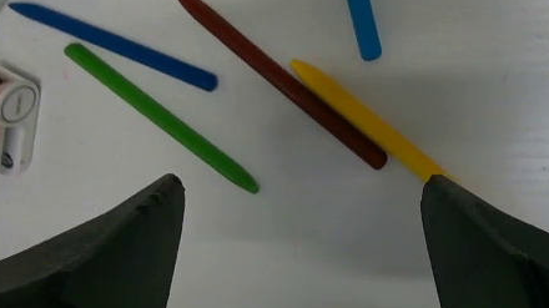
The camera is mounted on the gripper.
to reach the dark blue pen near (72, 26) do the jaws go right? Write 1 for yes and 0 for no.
0

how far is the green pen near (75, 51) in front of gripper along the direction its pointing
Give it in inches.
Approximately 3.8 in.

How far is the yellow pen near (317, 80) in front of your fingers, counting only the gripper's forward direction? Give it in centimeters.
Approximately 6.2 cm.

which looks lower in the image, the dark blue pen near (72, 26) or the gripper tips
The gripper tips.

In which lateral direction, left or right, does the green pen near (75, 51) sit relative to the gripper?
Left.

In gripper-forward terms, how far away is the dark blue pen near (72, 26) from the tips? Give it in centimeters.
Approximately 10.4 cm.

